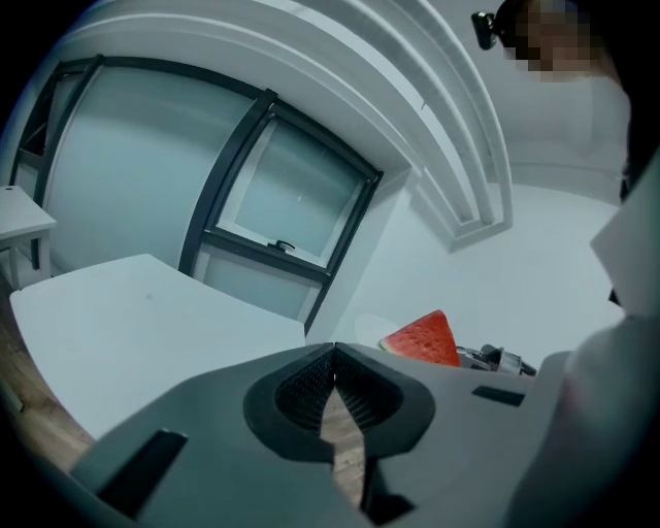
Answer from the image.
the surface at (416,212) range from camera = 0.979 m
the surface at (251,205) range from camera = 0.828 m
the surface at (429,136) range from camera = 0.699 m
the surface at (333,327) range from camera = 0.928 m
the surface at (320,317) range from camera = 1.080 m
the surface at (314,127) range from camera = 0.743 m
